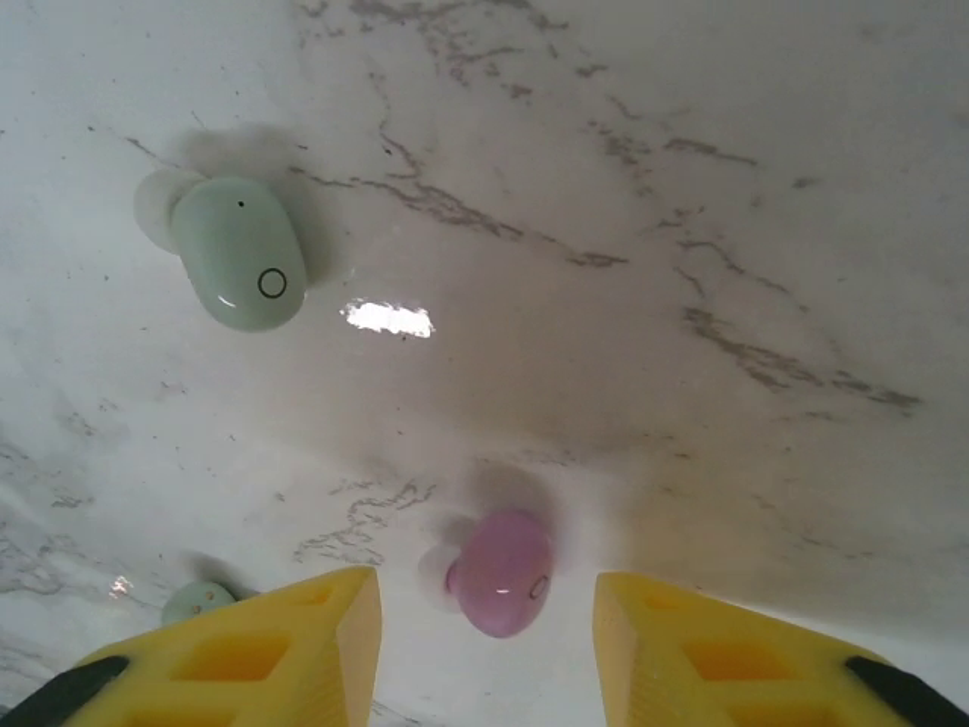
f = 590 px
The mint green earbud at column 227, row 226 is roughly 1.5 cm across.
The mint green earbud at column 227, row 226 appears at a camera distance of 7.6 cm.
